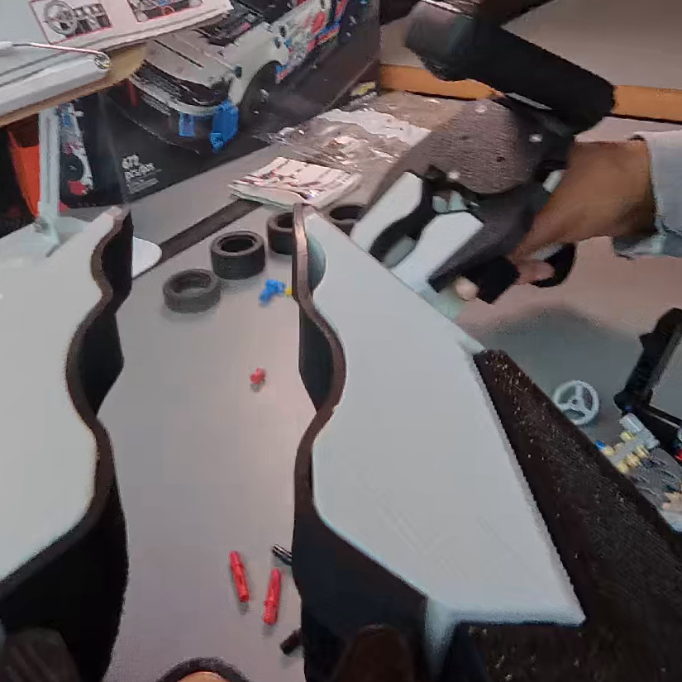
Camera-wise, the spot at (488, 146) or the spot at (298, 516), which is closer?
The spot at (298, 516) is nearer.

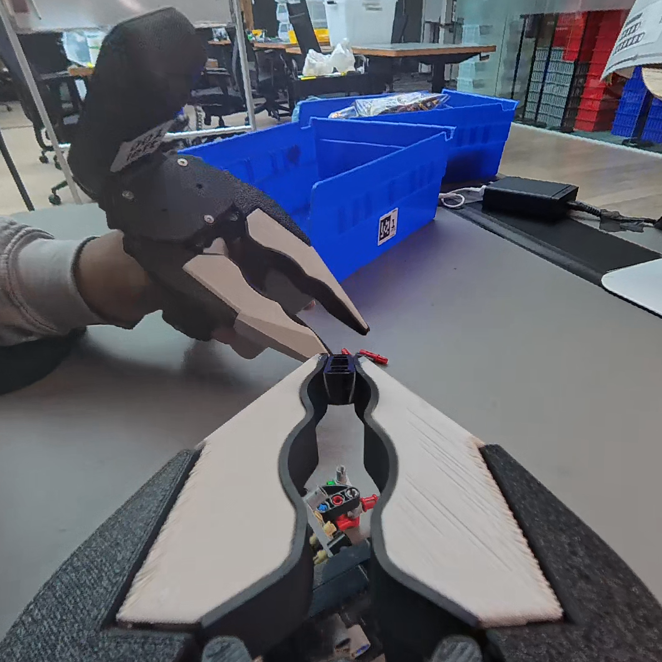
Camera-wise, the spot at (250, 230) or the spot at (404, 304), which is closer?
The spot at (250, 230) is nearer.

